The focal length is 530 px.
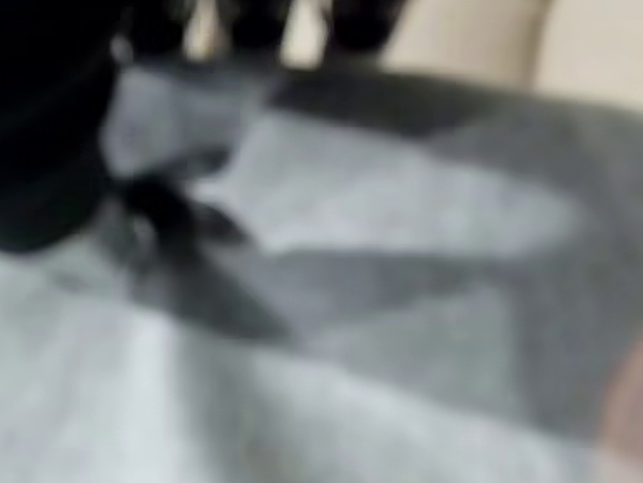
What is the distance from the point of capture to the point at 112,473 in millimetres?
85

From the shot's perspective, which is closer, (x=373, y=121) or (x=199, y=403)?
(x=199, y=403)

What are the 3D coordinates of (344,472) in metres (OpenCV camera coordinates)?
(0.003, 0.037, 0.089)

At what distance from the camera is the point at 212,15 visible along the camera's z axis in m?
0.110

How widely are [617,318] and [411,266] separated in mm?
32

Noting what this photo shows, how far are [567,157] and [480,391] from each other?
0.047 m

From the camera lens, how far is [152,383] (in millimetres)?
91

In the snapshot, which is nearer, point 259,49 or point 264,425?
point 264,425

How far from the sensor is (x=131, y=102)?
0.110 meters

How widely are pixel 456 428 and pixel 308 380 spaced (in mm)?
24

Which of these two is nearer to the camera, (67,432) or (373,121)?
(67,432)

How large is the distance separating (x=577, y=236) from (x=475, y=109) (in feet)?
0.098

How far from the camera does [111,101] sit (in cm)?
6.4

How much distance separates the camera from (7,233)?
0.222ft

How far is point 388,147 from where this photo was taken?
0.109 metres

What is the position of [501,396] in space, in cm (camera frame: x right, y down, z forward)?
(2.8, 2.5, 9.3)

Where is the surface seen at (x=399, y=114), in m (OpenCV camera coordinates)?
(0.015, -0.026, 0.111)

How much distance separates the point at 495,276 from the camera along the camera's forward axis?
0.331 feet

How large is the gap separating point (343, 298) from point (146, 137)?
0.054 m

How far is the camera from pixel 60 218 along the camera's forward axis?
7.2 cm

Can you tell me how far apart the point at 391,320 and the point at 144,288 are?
0.152 feet
